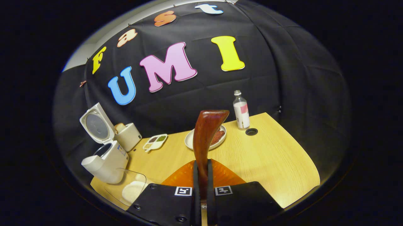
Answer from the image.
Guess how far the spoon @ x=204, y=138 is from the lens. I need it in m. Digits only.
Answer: 0.096
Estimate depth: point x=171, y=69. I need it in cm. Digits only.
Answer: 55.5
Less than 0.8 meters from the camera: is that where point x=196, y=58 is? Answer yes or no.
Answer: Yes
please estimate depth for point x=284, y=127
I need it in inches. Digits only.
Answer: 23.4
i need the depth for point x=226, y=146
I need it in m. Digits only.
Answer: 0.362
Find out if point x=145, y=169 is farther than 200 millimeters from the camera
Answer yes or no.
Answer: Yes
